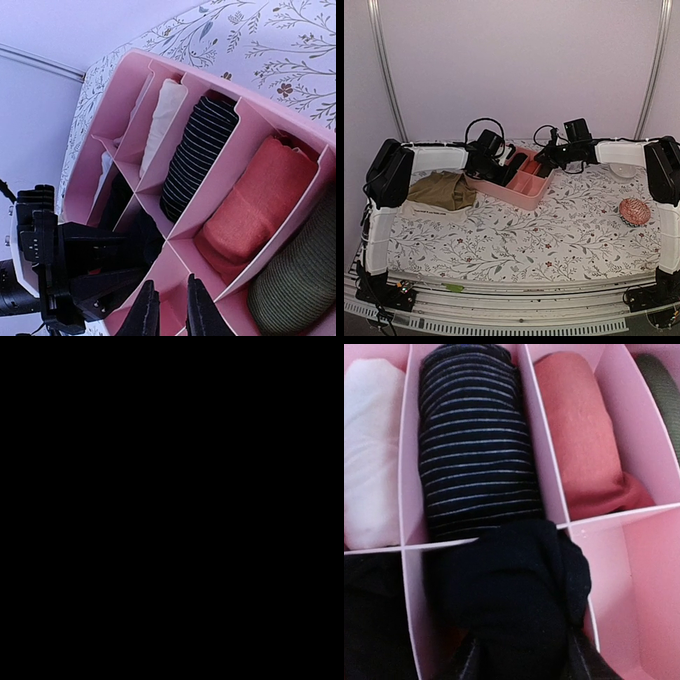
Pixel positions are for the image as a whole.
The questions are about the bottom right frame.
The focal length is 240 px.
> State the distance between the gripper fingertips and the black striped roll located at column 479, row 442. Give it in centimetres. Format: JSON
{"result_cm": 8.2}
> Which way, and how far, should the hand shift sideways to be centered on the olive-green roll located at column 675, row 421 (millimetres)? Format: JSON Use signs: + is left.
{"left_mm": -86}
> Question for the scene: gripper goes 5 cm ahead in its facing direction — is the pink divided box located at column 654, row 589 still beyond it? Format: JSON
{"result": false}
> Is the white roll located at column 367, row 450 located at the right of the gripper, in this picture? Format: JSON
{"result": false}
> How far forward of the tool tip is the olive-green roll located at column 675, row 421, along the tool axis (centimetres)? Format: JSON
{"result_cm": 6.3}
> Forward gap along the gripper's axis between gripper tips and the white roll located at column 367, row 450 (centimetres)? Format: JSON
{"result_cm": 3.0}
